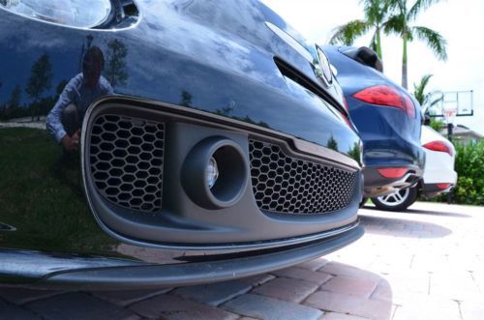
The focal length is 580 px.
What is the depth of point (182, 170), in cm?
134.4
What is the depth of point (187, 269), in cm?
132.8
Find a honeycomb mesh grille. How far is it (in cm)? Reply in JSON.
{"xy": [296, 183], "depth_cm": 177.4}
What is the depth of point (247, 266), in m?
1.447
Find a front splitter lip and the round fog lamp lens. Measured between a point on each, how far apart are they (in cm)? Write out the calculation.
Front splitter lip: at (193, 270), depth ≈ 133.3 cm
Round fog lamp lens: at (211, 172), depth ≈ 143.6 cm
Gap across the image ≈ 22.4 cm
Depth gap = 143.6 - 133.3 = 10.3 cm
Straight-line distance = sqrt(gap across the image^2 + depth gap^2) = sqrt(22.4^2 + 10.3^2) = 24.7 cm
